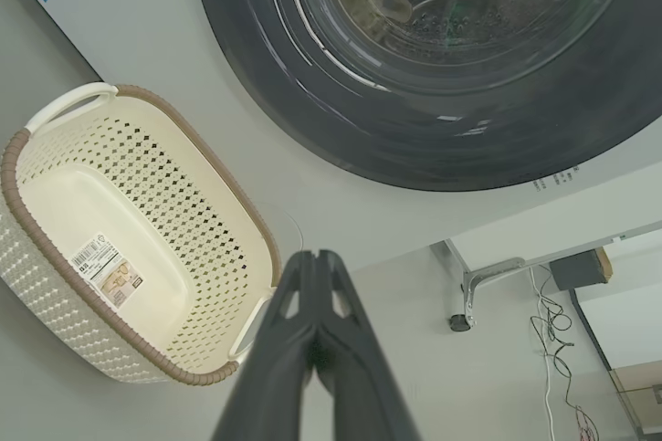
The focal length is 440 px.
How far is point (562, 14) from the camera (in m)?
0.383
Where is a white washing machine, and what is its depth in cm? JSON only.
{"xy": [427, 46], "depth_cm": 44.2}
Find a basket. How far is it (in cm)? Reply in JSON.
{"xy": [127, 244], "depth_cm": 53.4}
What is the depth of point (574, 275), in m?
3.245
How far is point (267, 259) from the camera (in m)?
0.532
